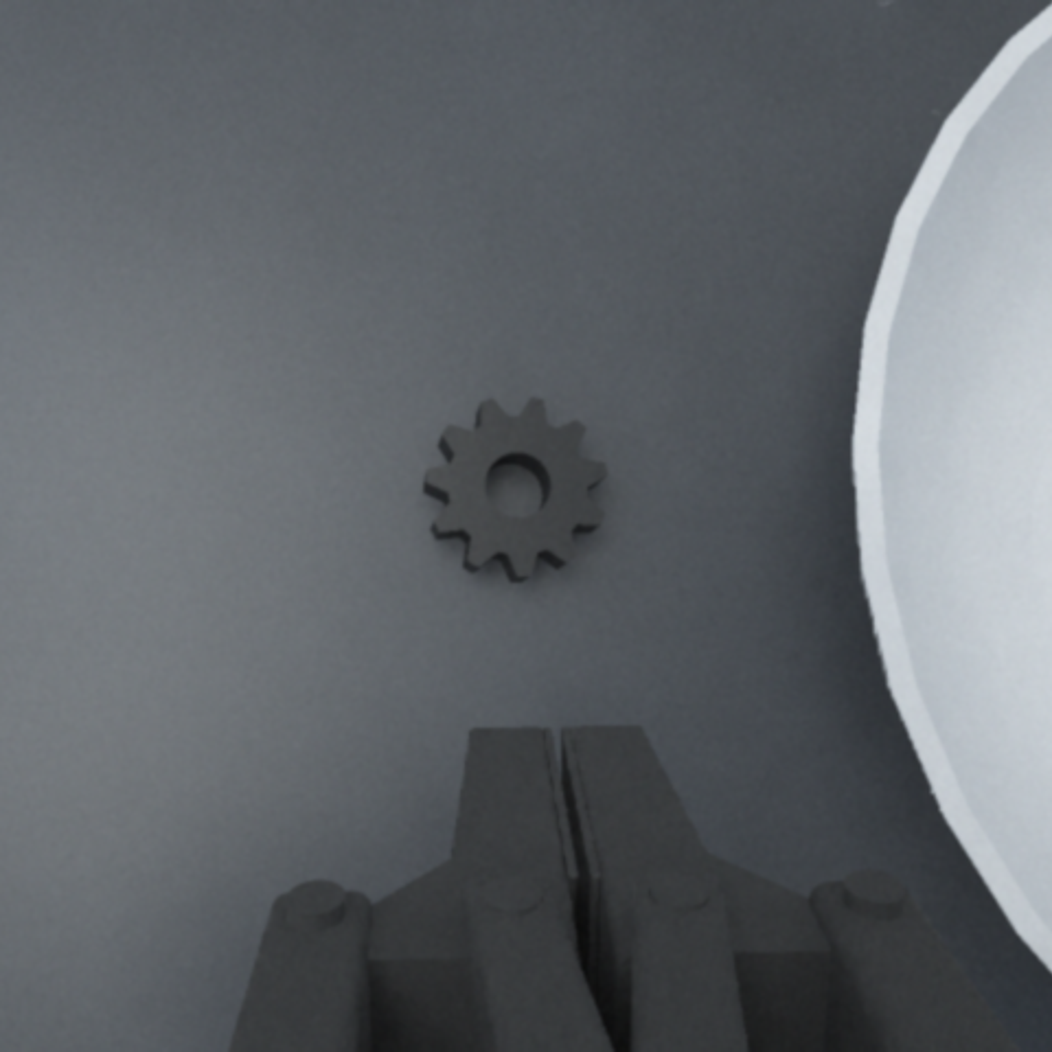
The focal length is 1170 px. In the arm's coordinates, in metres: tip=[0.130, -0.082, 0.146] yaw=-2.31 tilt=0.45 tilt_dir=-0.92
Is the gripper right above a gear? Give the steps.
Gear: at (531, 454)
Where the gripper would land: (499, 786)
Offset right in the picture ≈ 0.004 m
Offset up in the picture ≈ 0.049 m
Picture right, in the arm's axes = (cos(yaw), sin(yaw)) = (cos(-2.31), sin(-2.31)) = (-0.674, -0.739)
Picture up, in the arm's axes = (-sin(yaw), cos(yaw)) = (0.739, -0.674)
Move = offset right · picture right + offset up · picture up = 0.004 · (-0.674, -0.739) + 0.049 · (0.739, -0.674) = (0.034, -0.036) m
New position = tip + move = (0.130, -0.082) + (0.034, -0.036) = (0.164, -0.118) m
Distance to move = √(0.034² + (-0.036)²) = 0.050 m
Lined up (within 0.02 m)? 0.050 ≥ 0.02, so no
